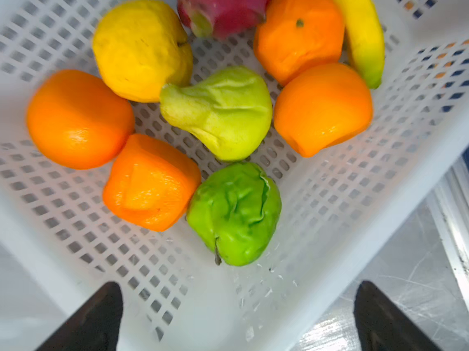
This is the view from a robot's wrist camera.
**Question:** Which way, rightward or leftward in the camera's view, must the yellow fruit seen at (141, 45) be slid to knock into the green pear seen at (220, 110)? Answer in JSON.
**Answer:** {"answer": "rightward"}

**Question:** Suppose the green pear is dragged straight away from the yellow fruit seen at (141, 45). Which way does it move in the camera's view, right or left? Answer in JSON.
**Answer:** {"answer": "right"}

